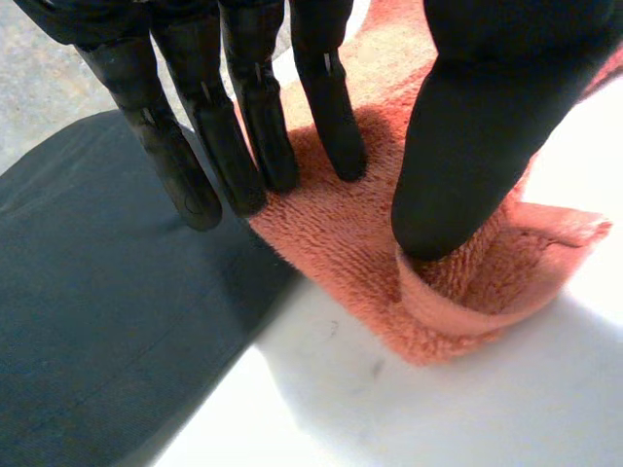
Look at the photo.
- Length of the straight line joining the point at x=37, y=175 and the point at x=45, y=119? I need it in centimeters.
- roughly 37.6 cm
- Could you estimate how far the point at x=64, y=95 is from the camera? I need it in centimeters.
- roughly 54.2 cm
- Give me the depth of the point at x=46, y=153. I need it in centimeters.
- roughly 27.0 cm
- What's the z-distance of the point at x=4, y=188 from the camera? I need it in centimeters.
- roughly 27.1 cm
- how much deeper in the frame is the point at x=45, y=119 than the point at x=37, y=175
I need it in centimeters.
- roughly 29.2 cm
